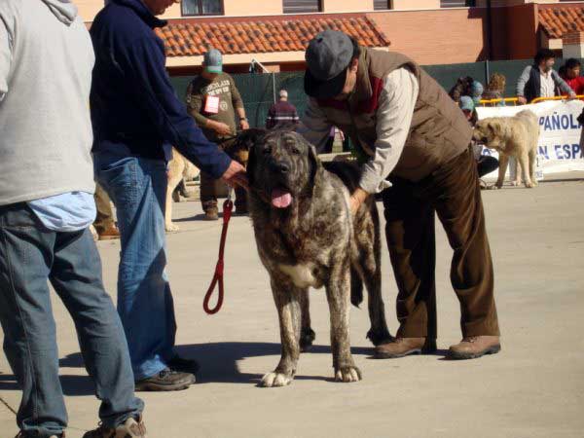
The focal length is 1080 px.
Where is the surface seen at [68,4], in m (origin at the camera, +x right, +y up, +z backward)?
(-0.89, 0.85, -4.29)

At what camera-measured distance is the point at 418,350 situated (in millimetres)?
6211

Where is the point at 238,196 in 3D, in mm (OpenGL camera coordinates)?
(-660, 284, -13453)

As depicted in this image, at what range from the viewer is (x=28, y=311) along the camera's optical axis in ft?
13.9

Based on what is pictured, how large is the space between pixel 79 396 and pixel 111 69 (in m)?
1.70

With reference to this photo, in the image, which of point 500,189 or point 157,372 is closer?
point 157,372

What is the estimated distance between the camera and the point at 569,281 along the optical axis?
26.3 ft

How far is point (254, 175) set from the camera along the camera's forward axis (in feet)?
18.3

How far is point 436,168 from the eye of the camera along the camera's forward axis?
6.00 m

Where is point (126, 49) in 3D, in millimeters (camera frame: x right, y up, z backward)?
(-819, 838, -5340)

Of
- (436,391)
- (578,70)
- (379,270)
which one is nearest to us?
(436,391)

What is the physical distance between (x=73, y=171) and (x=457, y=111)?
8.81 ft

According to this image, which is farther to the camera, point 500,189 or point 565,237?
point 500,189

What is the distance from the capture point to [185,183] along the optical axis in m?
18.3

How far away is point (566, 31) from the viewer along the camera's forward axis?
113 feet

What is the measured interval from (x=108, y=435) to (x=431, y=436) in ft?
4.44

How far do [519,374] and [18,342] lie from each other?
2592mm

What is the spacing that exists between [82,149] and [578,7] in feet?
112

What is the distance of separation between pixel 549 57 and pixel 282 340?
13.7 metres

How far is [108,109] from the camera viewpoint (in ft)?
18.0

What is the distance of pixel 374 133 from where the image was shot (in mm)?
5926

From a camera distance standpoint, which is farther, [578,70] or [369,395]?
[578,70]

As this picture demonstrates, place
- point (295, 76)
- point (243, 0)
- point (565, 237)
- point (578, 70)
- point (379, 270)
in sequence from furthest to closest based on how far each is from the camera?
1. point (243, 0)
2. point (295, 76)
3. point (578, 70)
4. point (565, 237)
5. point (379, 270)
